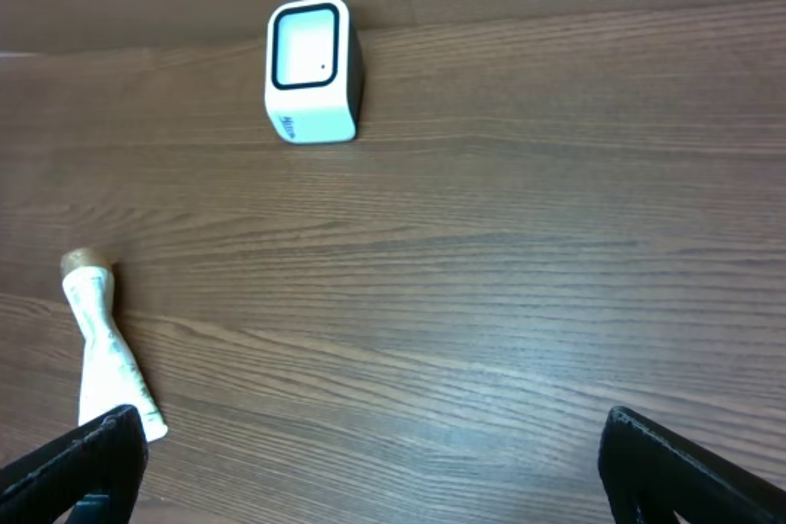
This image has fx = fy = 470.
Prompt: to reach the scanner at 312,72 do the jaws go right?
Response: no

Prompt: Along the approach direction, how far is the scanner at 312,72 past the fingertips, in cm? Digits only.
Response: 43.0

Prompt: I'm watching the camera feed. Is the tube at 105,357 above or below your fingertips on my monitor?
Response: above

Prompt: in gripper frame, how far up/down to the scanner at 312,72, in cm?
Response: up: 4.6

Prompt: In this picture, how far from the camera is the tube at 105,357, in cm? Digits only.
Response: 44.3

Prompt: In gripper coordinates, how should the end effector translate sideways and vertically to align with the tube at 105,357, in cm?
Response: left: 25.1, then down: 19.6

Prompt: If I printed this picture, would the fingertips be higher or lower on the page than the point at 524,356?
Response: lower

